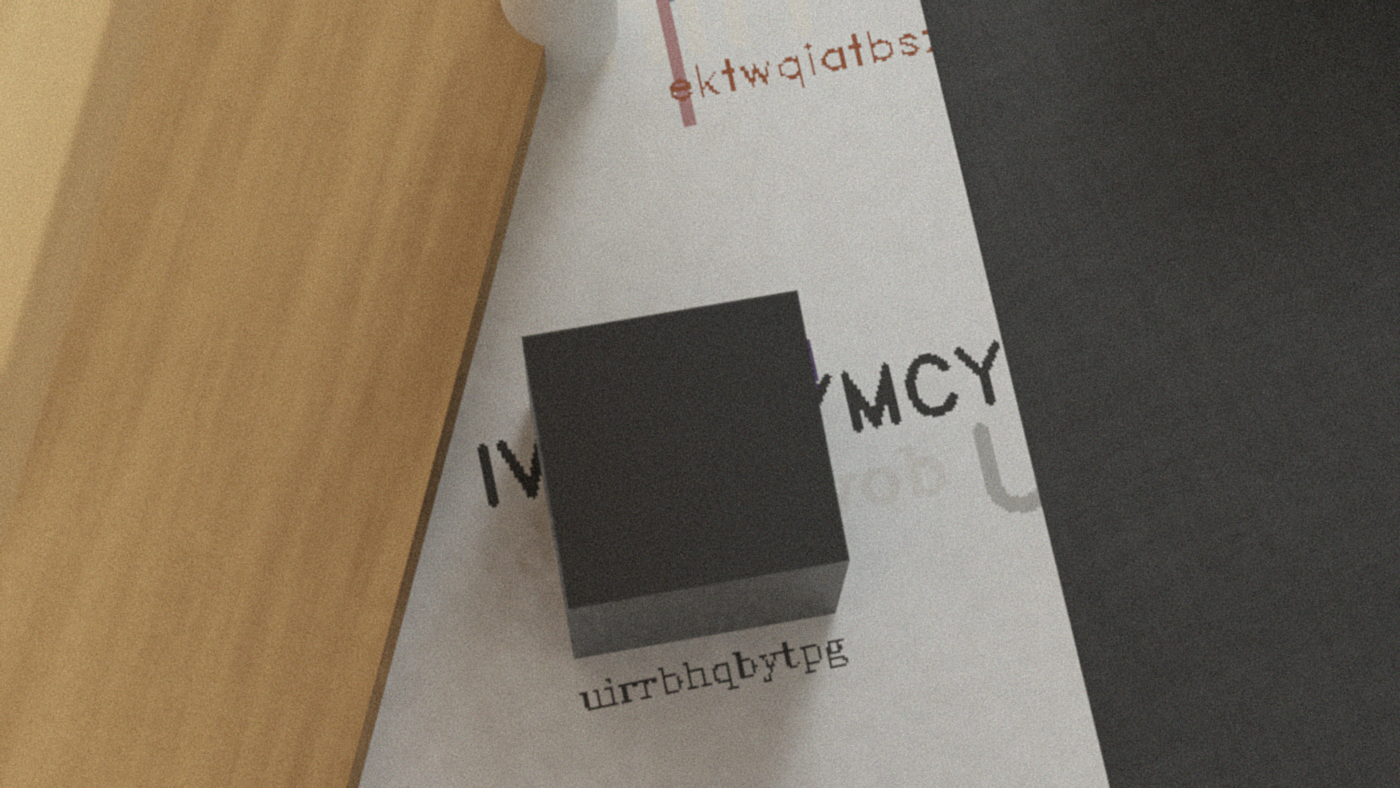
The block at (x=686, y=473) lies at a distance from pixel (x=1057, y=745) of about 69 millimeters.
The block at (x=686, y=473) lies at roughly 475 millimeters from the camera.
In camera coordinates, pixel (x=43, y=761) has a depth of 487 millimeters.
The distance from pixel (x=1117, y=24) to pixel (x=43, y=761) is 183 millimeters.
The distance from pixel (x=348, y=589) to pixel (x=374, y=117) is 66 millimeters.
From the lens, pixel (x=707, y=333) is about 480 millimeters away.
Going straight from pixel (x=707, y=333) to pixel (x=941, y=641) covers 59 millimeters.
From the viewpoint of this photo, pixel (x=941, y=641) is 507 millimeters away.
